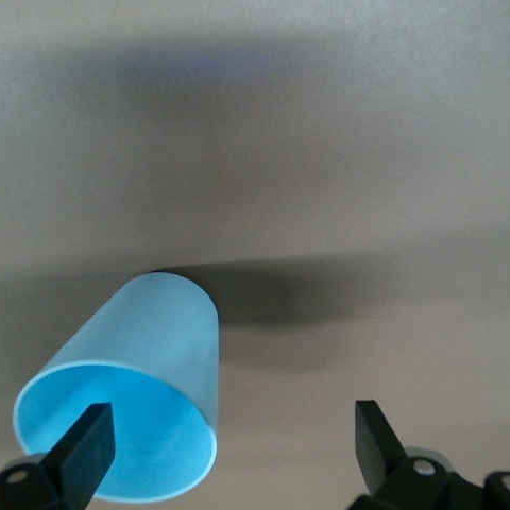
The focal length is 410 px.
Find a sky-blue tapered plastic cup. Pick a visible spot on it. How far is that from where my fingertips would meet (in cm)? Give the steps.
Where the fingertips would meet: at (235, 406), depth ≈ 16.4 cm
Sky-blue tapered plastic cup: at (143, 356), depth ≈ 14.8 cm
Forward = object depth − fingertip depth = 14.8 − 16.4 = -1.6 cm
Right of the fingertips ≈ -3.2 cm
Down from the fingertips ≈ -2.4 cm
Straight-line distance = √(forward² + right² + down²) = √((-1.6)² + (-3.2)² + (-2.4)²) = 4.3 cm
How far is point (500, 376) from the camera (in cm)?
23.8
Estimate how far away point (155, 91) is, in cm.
17.5
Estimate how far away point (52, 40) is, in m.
0.167
